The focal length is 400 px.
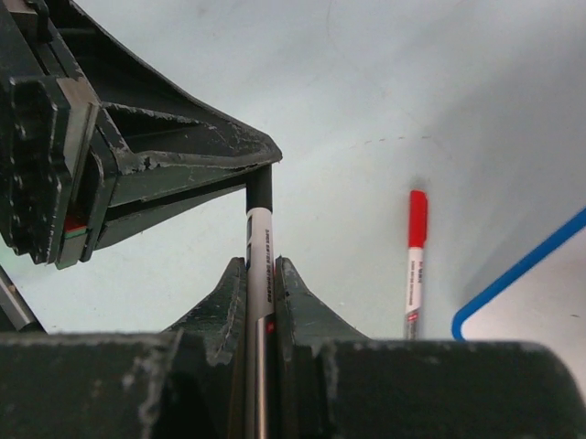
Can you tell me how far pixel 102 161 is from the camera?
0.329 ft

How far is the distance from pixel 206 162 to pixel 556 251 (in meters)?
0.19

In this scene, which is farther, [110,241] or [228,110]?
[228,110]

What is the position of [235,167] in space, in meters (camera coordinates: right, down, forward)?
(-0.022, -0.020, 0.151)

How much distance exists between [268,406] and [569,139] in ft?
1.11

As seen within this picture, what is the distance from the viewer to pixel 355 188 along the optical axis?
297 mm

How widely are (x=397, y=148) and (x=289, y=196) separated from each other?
9.1 cm

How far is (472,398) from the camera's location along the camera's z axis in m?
0.03

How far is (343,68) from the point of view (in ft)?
1.04

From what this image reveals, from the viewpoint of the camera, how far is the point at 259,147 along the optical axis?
0.17 metres

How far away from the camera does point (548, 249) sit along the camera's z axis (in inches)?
8.47

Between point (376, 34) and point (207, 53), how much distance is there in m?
0.14

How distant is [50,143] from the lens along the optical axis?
88 mm

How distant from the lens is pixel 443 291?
288 millimetres

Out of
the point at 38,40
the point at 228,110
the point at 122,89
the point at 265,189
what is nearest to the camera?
the point at 38,40

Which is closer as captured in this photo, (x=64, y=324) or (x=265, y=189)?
(x=265, y=189)

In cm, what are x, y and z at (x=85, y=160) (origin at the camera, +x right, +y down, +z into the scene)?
(-5.5, -1.6, 10.0)
